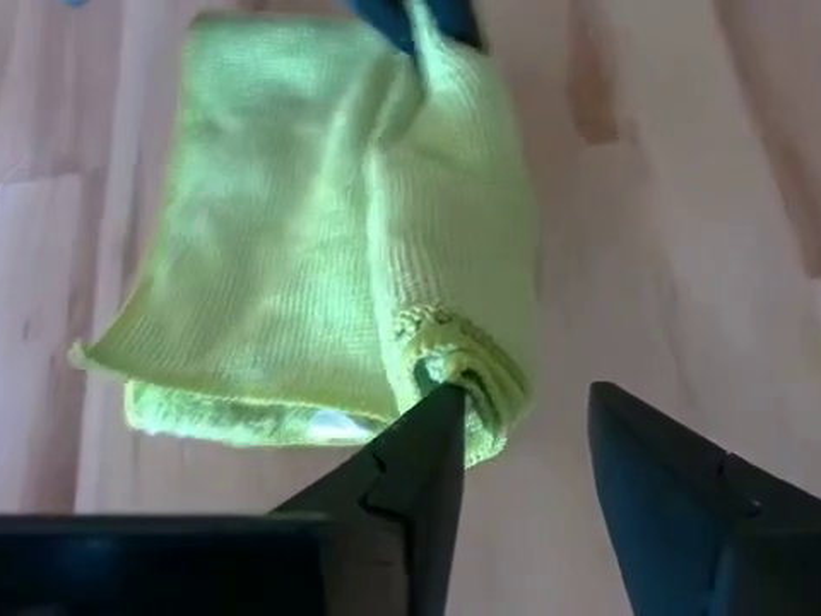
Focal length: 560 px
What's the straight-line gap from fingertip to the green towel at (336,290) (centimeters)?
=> 8 cm
